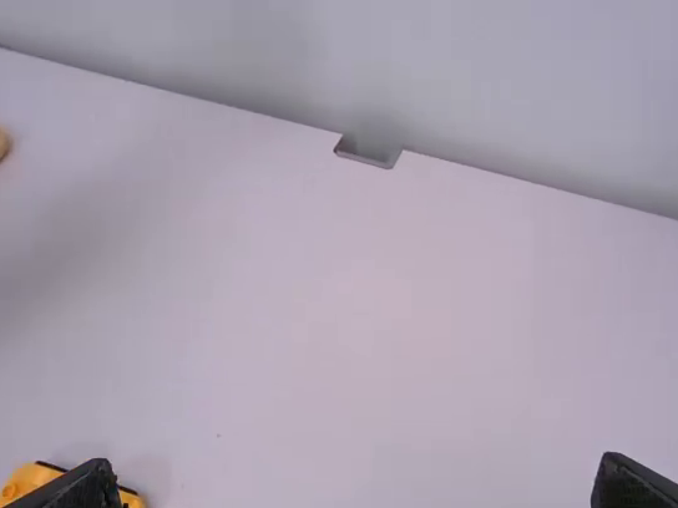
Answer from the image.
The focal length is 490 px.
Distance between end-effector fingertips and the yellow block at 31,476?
The yellow block at 31,476 is 30.7 centimeters away.
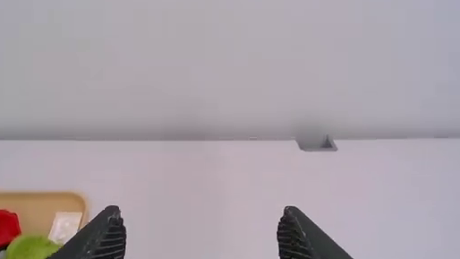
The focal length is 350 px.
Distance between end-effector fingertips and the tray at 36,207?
The tray at 36,207 is 43.7 centimeters away.
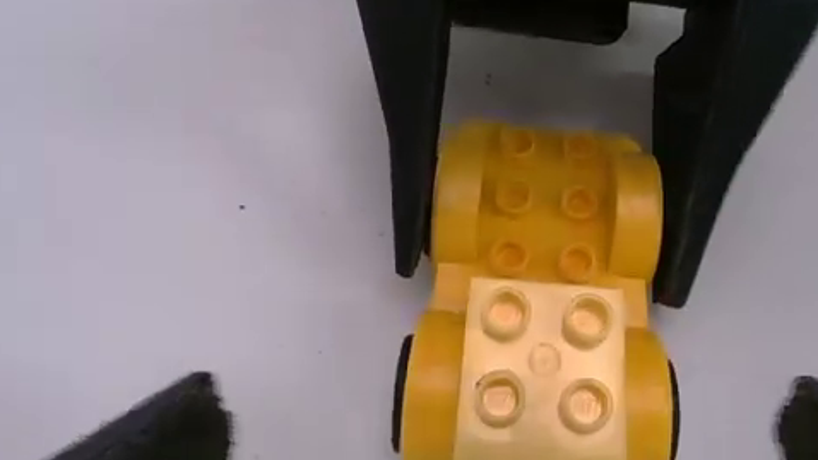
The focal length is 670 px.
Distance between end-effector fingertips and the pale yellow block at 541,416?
The pale yellow block at 541,416 is 3.7 centimeters away.
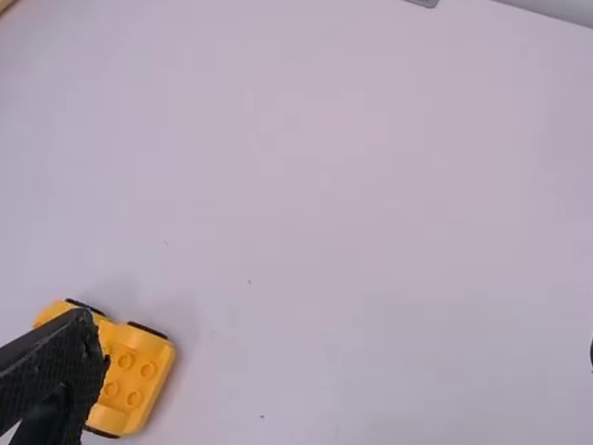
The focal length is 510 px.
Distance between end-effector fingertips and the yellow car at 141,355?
The yellow car at 141,355 is 25.9 centimeters away.
